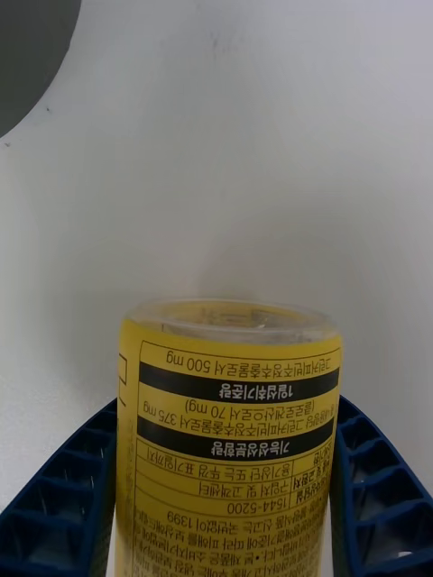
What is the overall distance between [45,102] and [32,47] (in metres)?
0.022

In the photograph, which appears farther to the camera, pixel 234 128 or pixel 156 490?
pixel 234 128

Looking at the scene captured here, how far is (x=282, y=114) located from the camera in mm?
126

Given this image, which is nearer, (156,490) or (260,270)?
(156,490)

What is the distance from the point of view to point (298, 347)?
79mm

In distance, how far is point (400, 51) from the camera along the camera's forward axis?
12.0 cm

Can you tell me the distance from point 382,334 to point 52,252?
131mm

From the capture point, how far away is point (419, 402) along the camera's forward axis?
131mm

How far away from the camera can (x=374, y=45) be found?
121 millimetres

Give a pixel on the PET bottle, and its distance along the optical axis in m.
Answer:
(230, 433), 0.077 m

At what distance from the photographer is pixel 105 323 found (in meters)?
0.141

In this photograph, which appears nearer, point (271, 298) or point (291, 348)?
point (291, 348)

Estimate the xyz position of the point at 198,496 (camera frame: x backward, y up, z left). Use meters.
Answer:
(-0.078, -0.046, 0.003)

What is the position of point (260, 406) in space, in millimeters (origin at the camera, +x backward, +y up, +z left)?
(-77, -25, -10)

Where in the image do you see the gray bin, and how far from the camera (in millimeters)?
(27, 54), 116 millimeters

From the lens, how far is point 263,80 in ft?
0.413

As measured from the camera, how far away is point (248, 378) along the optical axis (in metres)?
0.076

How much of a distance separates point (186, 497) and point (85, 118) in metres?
0.132

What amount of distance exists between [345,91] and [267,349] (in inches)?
3.99
